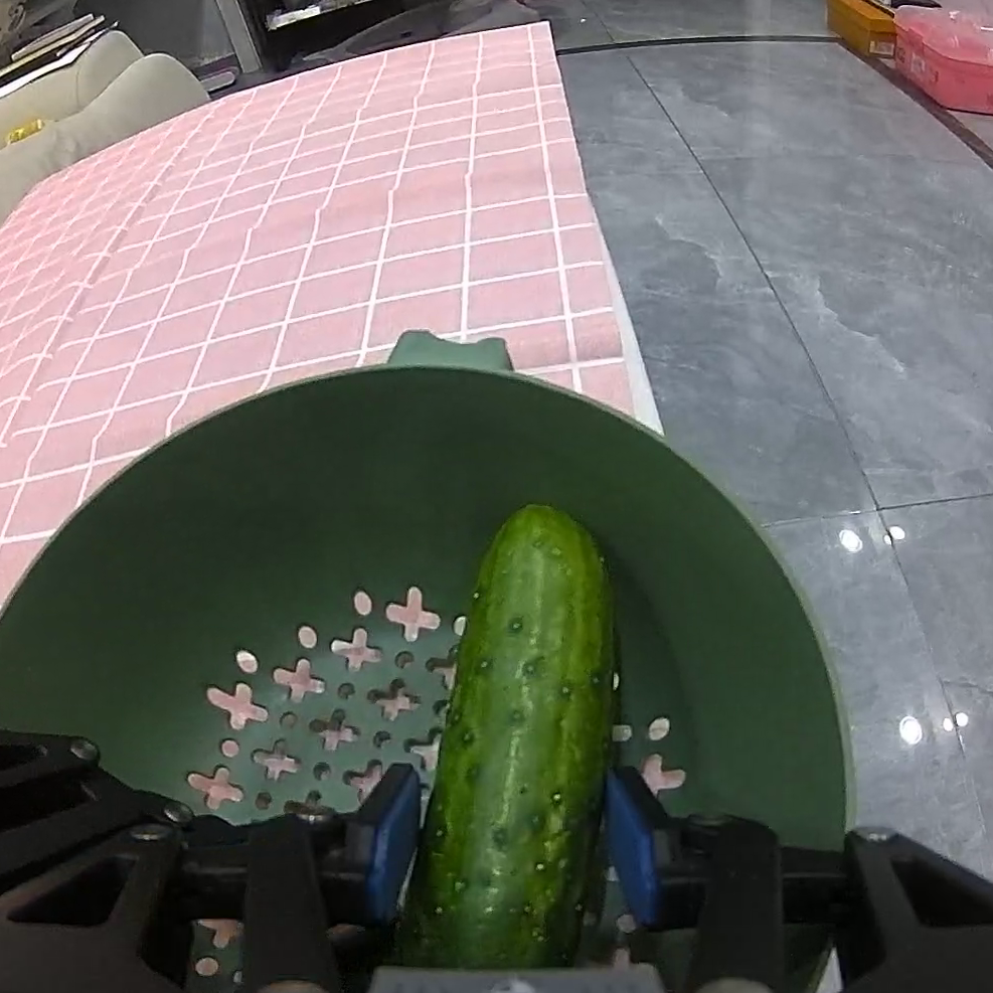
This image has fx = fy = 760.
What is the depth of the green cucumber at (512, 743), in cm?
14.6
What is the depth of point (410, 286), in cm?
34.6
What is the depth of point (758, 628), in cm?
14.5
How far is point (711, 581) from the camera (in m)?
0.159
